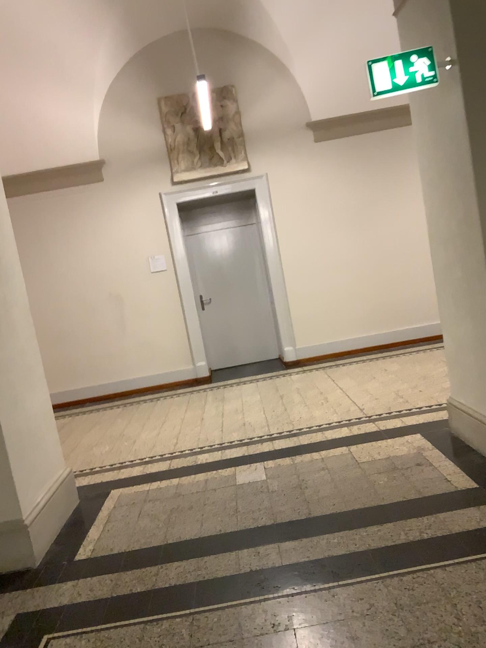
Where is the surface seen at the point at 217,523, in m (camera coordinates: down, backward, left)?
(1.14, -2.96, 0.13)

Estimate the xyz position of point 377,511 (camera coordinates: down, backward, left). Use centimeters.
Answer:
(101, -280, -70)

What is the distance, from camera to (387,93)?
117 inches

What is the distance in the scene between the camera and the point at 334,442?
3.91m

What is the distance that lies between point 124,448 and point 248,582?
8.18 feet

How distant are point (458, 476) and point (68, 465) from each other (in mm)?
2938

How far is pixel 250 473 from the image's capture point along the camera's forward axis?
362cm

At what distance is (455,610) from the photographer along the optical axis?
199 centimetres

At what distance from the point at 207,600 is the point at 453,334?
2.19m

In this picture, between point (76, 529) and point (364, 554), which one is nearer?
point (364, 554)

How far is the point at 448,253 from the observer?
3334 millimetres

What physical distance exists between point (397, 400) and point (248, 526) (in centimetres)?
221

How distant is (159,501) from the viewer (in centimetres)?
339

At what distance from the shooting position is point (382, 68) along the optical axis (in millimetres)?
2883

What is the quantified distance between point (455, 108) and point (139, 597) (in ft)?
9.52

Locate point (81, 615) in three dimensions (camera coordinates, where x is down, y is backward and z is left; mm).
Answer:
(1300, -2352, 701)

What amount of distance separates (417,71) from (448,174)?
609 mm

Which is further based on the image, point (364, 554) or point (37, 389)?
point (37, 389)

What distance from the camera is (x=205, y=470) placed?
12.5 feet

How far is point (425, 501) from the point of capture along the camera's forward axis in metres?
2.82
